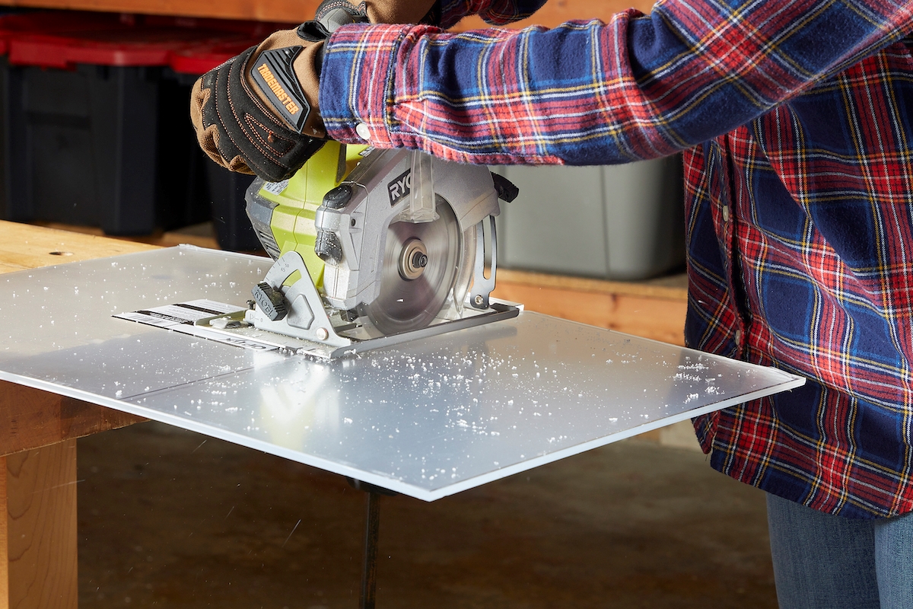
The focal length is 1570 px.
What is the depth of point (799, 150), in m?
1.358
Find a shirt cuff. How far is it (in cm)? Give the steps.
Position in the image: (362, 82)
Edge pixels: (351, 142), (373, 24)
Span in the image = sqrt((373 - 351)**2 + (142 - 24)**2) = 120 px
Real span ~ 10.1 cm
Depth = focal length * real span / span in the image = 1570 * 10.1 / 120 = 132.1 cm
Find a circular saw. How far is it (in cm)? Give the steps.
Position in the image: (377, 247)
Edge pixels: (252, 289), (494, 231)
Span in the image = sqrt((494 - 252)**2 + (289 - 231)**2) = 249 px
Real span ~ 23.6 cm
Depth = focal length * real span / span in the image = 1570 * 23.6 / 249 = 148.8 cm
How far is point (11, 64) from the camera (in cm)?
300.6
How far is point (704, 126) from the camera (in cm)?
122.9
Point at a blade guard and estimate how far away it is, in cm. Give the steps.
Position in the image: (378, 214)
Edge pixels: (325, 259), (484, 166)
Span in the image = sqrt((484 - 325)**2 + (259 - 166)**2) = 184 px
Real span ~ 17.0 cm
Depth = focal length * real span / span in the image = 1570 * 17.0 / 184 = 145.1 cm
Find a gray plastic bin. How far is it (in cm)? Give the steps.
Position in the image: (594, 219)
Edge pixels: (497, 223), (682, 215)
Span in the image = sqrt((682 - 497)**2 + (223 - 215)**2) = 185 px
Real span ~ 31.1 cm
Depth = focal length * real span / span in the image = 1570 * 31.1 / 185 = 263.9 cm
